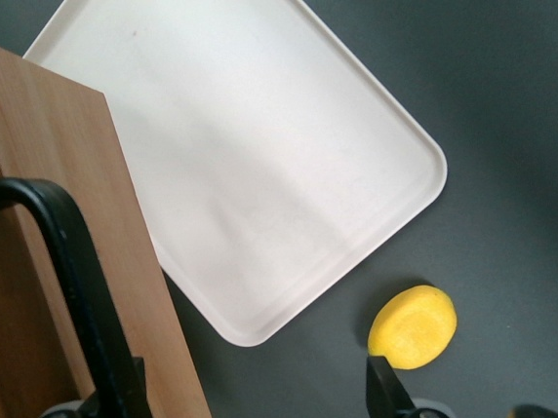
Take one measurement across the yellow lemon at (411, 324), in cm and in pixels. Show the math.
Actual size ≈ 5.8 cm
Endpoints: (382, 309), (446, 344)
Size in pixels = √((446 − 382)² + (344 − 309)²) = 73 px
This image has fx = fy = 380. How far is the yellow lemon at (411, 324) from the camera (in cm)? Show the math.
Depth = focal length × actual size ÷ size in pixels = 380 × 5.8 ÷ 73 = 30.2 cm
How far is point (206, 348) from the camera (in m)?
0.39
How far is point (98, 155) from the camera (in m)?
0.21
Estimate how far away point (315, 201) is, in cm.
35.2
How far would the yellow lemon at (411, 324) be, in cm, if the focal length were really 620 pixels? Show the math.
Depth = focal length × actual size ÷ size in pixels = 620 × 5.8 ÷ 73 = 49.3 cm
